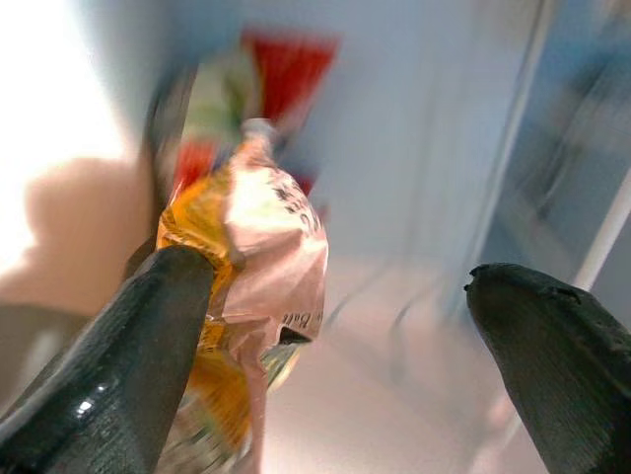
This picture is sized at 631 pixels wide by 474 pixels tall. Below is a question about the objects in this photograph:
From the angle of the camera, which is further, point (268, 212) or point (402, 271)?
point (402, 271)

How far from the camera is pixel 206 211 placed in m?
0.10

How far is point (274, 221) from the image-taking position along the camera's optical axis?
10.1cm

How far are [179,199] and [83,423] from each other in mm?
66

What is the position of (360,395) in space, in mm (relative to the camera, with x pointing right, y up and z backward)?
(29, -106, -260)

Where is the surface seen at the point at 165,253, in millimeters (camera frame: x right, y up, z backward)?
(-35, -4, -91)

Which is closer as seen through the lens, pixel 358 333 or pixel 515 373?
pixel 515 373

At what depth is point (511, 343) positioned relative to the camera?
0.09m

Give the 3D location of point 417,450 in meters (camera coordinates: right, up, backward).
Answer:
(0.059, -0.126, -0.230)

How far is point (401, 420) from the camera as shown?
24.6 centimetres

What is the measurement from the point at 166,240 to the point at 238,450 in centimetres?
6.2

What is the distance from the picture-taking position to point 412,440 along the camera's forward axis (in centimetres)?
23.5

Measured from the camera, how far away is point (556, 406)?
71mm

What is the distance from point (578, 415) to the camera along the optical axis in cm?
6.5

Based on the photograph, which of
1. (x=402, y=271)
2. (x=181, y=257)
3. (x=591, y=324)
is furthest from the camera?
(x=402, y=271)

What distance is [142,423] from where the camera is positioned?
66 mm

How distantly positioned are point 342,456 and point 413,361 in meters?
0.08

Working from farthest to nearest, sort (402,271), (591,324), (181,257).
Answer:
(402,271) > (181,257) > (591,324)

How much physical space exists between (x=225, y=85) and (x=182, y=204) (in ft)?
0.20

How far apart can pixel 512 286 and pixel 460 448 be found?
189 millimetres

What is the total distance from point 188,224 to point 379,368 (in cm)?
20.8

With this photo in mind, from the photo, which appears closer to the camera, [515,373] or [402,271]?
[515,373]

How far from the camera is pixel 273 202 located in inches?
4.10
